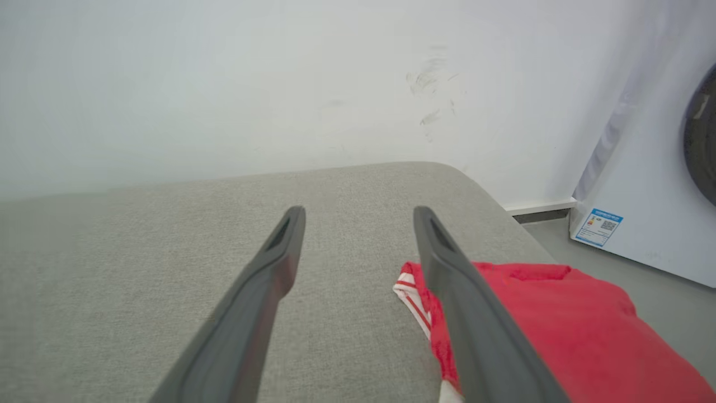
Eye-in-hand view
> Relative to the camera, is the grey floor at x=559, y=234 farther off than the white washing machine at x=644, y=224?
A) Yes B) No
A
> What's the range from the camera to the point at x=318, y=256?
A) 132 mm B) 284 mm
B
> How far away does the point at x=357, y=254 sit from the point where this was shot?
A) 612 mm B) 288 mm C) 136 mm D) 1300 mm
B
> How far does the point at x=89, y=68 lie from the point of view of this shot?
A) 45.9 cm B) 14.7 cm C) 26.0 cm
A
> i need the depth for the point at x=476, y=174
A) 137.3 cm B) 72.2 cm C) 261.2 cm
B
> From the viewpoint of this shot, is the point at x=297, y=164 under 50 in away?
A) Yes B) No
A
